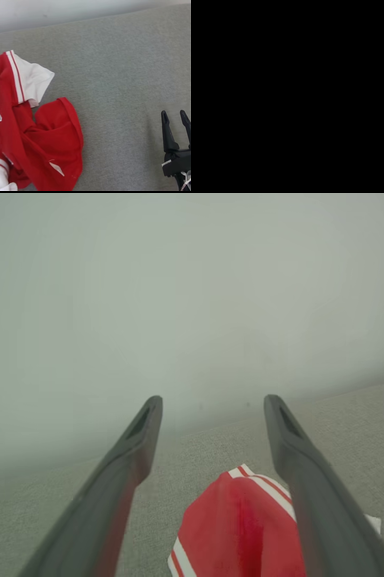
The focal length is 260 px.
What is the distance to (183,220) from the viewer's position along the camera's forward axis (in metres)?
0.304

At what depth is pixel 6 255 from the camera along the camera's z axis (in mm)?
282

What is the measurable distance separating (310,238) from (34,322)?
37.3 centimetres

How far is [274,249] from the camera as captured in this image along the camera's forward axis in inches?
13.51

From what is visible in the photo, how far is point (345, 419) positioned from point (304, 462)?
296 millimetres

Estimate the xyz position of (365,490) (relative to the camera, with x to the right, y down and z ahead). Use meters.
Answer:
(0.162, 0.099, 0.222)

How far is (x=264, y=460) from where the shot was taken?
26.7 centimetres

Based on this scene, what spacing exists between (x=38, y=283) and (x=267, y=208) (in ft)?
0.939

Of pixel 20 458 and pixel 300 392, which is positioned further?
pixel 300 392

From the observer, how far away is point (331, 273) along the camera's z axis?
37.9 centimetres

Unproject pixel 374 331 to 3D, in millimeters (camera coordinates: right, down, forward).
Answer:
(340, -101, 454)

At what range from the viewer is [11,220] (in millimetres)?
268

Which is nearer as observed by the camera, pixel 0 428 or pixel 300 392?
pixel 0 428

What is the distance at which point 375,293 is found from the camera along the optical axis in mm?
414

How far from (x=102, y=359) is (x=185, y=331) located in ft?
0.398

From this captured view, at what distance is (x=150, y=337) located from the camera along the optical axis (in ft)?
1.192

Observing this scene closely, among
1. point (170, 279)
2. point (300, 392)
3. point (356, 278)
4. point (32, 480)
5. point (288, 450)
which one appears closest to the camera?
point (288, 450)

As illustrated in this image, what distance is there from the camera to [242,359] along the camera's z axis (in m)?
0.418

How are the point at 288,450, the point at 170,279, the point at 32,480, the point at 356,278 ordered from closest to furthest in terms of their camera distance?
1. the point at 288,450
2. the point at 32,480
3. the point at 170,279
4. the point at 356,278

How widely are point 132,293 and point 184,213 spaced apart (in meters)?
0.109

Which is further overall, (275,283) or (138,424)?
(275,283)

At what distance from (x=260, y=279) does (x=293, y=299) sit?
68mm

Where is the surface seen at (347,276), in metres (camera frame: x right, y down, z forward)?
(0.242, -0.170, 0.387)
